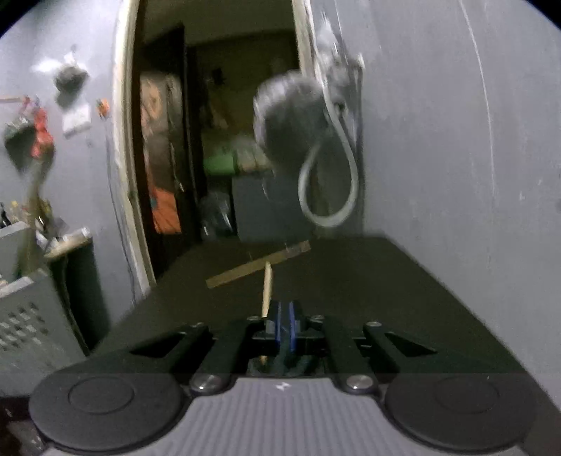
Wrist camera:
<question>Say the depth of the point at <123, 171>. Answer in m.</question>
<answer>0.859 m</answer>
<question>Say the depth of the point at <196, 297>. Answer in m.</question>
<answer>0.384 m</answer>
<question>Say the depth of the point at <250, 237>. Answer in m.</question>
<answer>1.342 m</answer>
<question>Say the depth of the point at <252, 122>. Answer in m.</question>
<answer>1.993 m</answer>
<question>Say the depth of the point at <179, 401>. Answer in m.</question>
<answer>0.048 m</answer>
